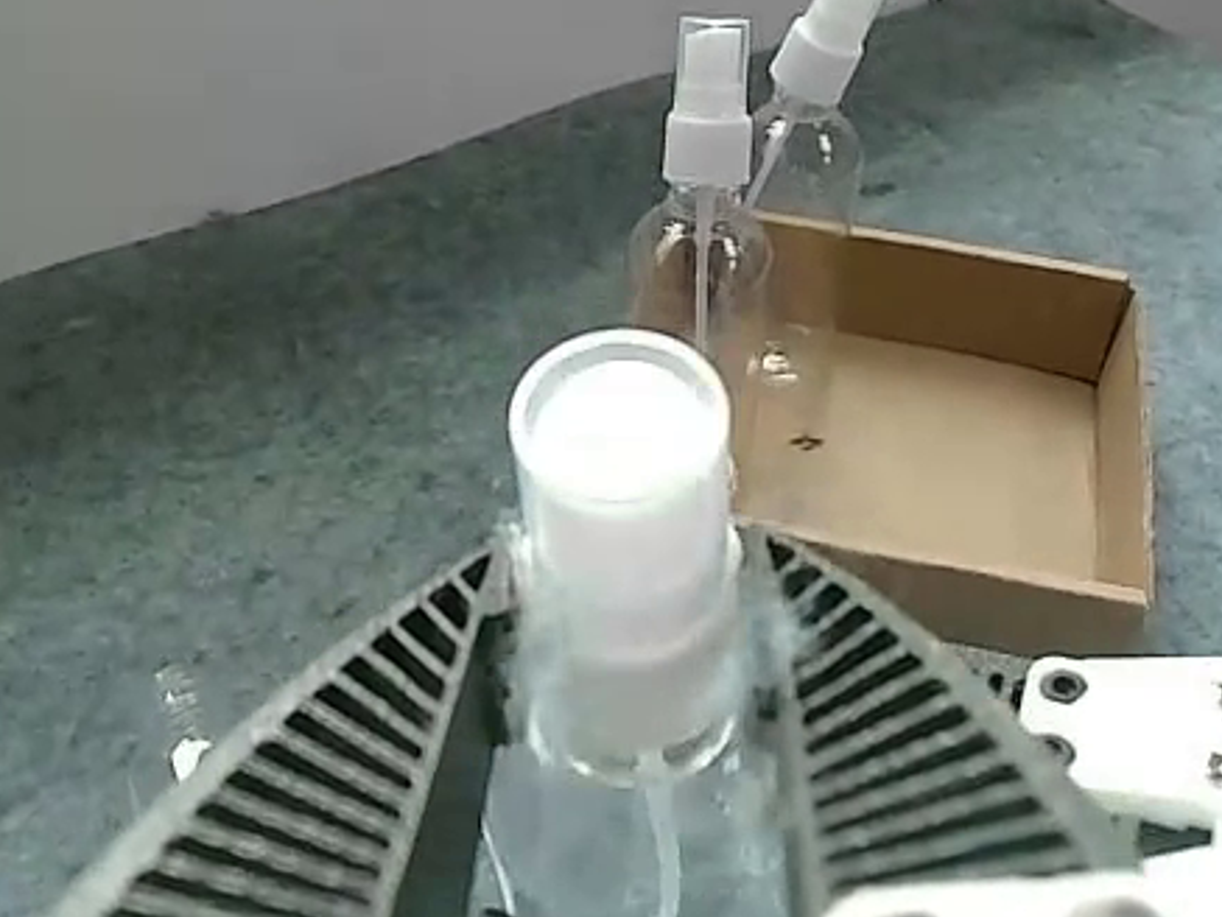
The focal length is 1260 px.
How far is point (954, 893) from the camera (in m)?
0.080
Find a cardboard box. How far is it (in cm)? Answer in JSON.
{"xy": [977, 471], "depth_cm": 40.1}
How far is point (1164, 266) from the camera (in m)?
0.493
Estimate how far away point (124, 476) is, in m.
0.393
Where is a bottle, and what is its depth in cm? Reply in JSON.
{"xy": [616, 574], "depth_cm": 11.0}
